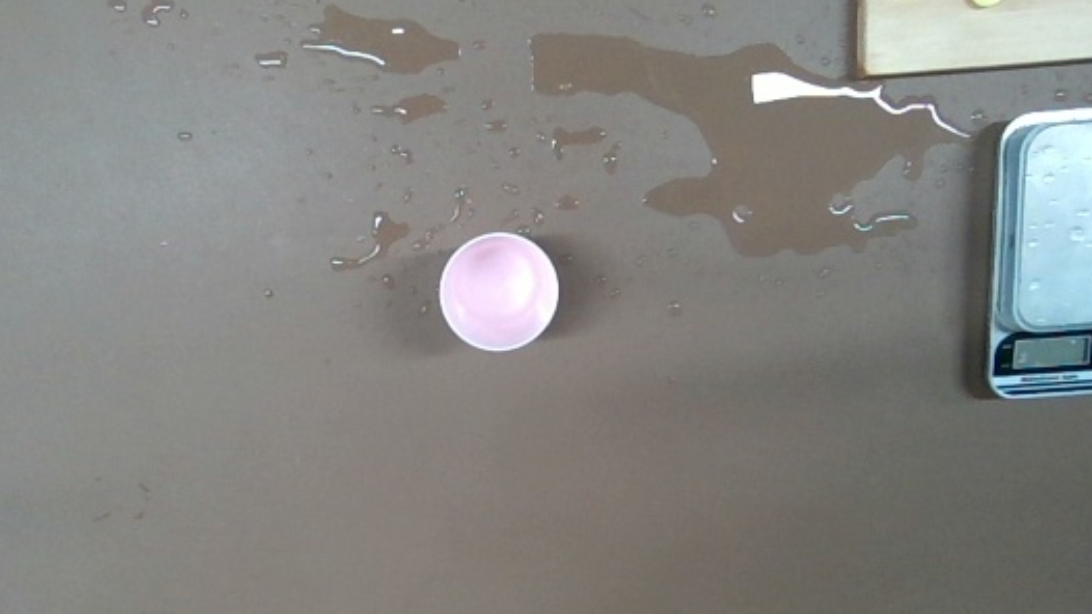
the pink cup at <497, 283> distance to camera = 56.8 cm
the pink cup at <497, 283> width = 7.8 cm
